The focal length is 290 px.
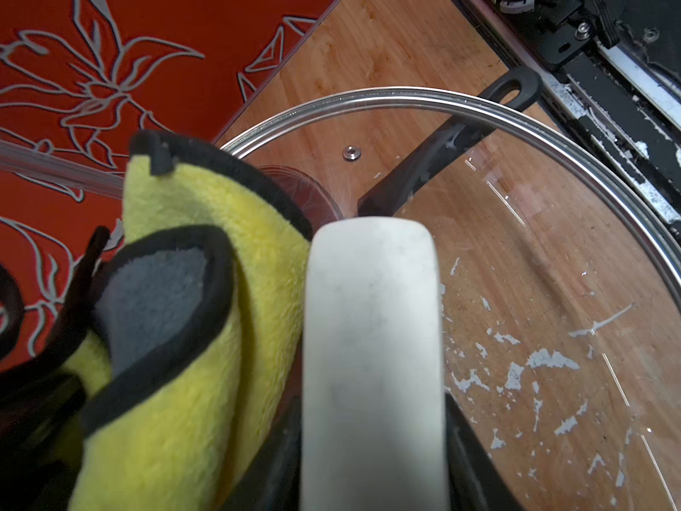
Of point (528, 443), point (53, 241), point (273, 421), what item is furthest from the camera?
point (53, 241)

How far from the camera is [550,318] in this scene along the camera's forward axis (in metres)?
0.236

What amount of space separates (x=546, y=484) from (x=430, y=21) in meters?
0.479

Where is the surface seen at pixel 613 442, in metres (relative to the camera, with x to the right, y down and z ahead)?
(0.212, 0.136, 0.202)

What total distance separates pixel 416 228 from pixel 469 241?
0.779 feet

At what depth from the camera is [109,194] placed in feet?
2.300

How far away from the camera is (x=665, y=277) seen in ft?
0.354

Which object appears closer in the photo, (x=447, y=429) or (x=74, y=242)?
(x=447, y=429)

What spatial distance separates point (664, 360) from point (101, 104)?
2.767 feet

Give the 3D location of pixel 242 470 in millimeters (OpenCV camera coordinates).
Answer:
(-30, 63, 96)

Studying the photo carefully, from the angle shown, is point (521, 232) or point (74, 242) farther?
point (74, 242)

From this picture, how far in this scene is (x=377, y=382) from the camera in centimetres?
7.3

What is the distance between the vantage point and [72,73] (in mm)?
516

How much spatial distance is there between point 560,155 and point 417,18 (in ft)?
1.091

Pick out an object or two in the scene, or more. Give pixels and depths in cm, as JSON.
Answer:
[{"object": "smears", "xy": [548, 358], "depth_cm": 23.3}, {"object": "cloth", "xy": [206, 208], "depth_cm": 9.5}]

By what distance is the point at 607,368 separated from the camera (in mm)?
209

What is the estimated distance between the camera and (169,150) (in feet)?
0.315

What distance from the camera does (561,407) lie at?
0.224 meters
